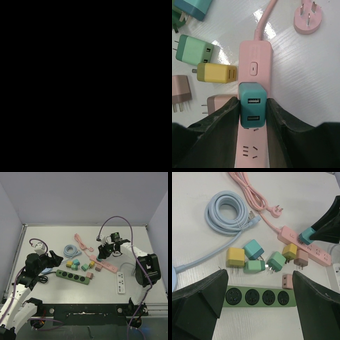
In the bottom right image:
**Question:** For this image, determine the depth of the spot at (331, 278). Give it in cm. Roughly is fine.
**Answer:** 49 cm

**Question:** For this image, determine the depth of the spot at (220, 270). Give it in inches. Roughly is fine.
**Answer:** 5 in

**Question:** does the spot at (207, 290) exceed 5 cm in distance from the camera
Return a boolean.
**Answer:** true

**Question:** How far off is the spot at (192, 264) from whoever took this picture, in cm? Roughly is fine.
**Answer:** 30 cm

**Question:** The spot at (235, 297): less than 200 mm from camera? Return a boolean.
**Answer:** false

